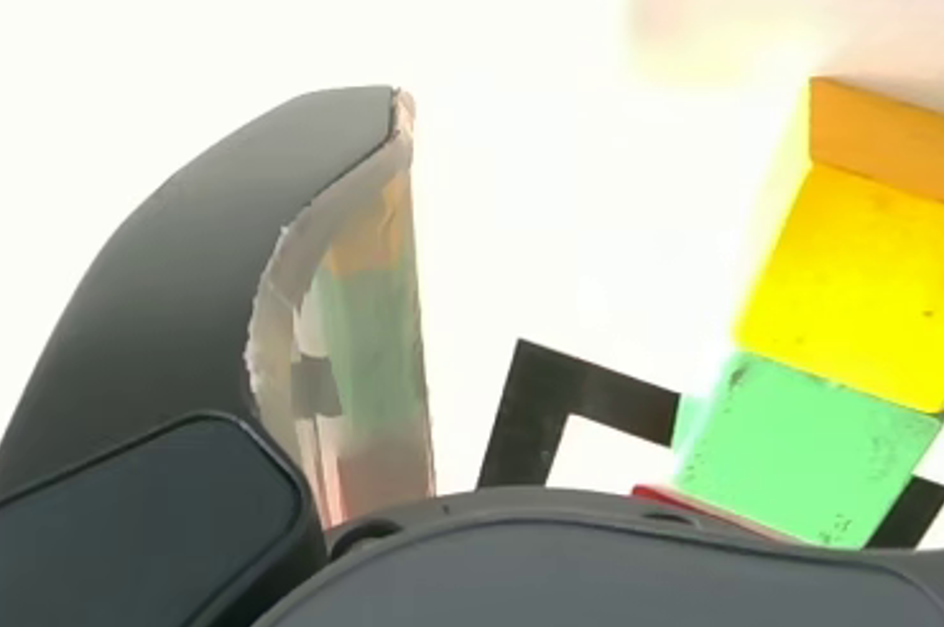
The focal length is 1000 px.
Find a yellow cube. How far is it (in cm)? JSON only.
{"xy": [914, 225], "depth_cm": 16.2}
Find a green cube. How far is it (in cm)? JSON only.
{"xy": [802, 454], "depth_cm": 19.3}
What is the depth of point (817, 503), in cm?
19.6
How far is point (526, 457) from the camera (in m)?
0.27
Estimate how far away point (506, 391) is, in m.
0.26
